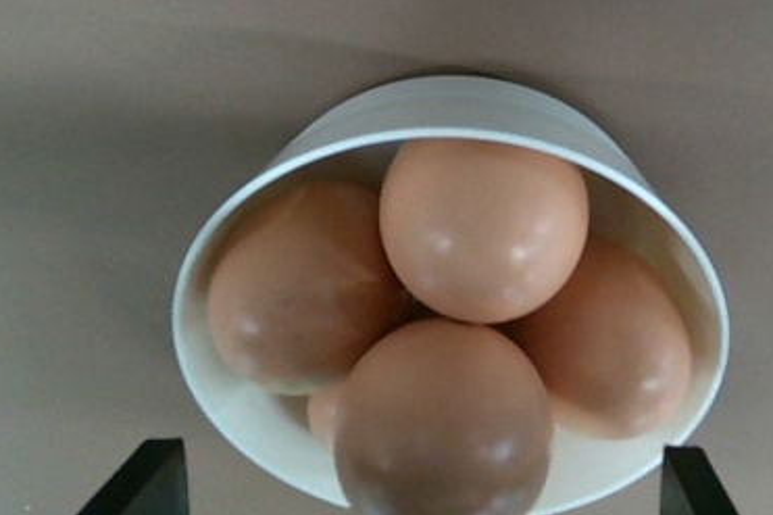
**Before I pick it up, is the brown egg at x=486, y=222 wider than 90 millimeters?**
no

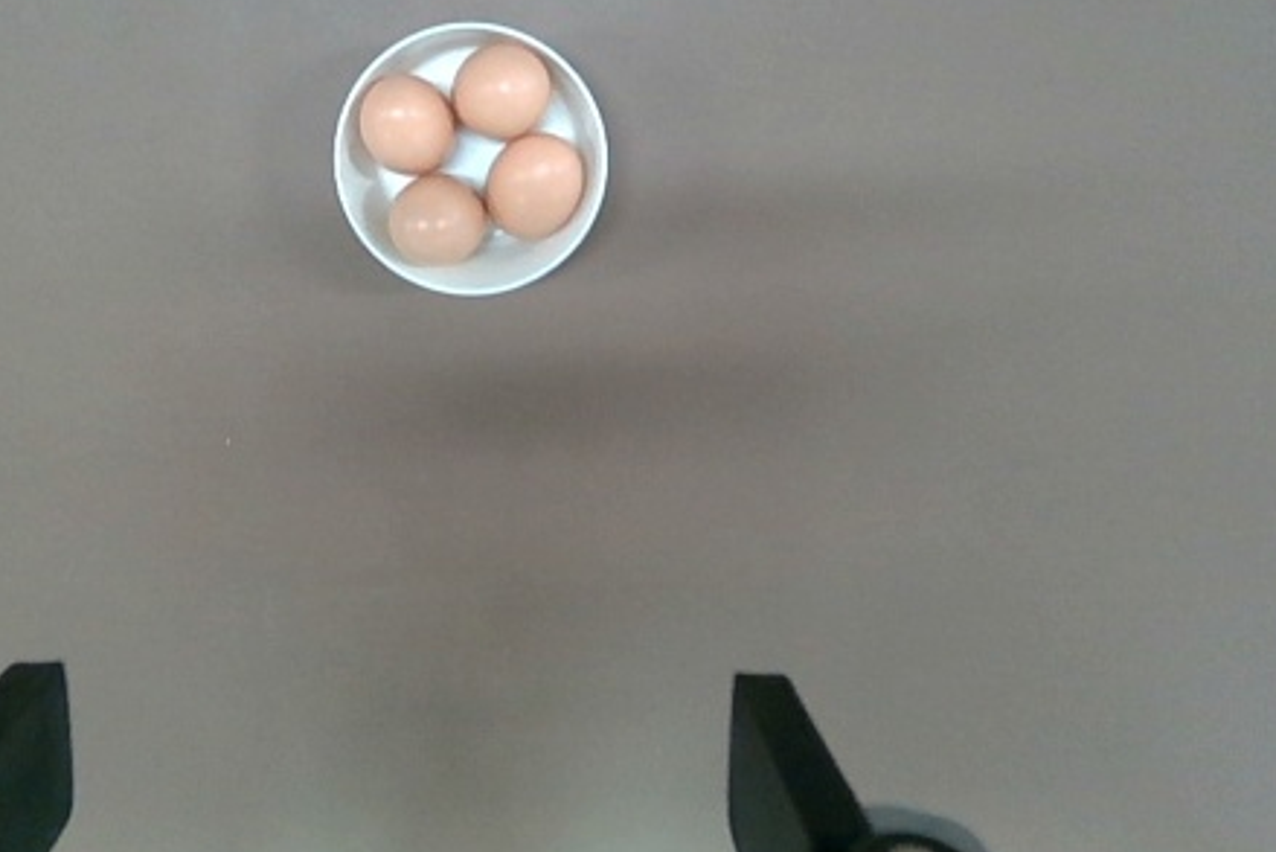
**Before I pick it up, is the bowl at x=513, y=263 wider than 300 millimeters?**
no

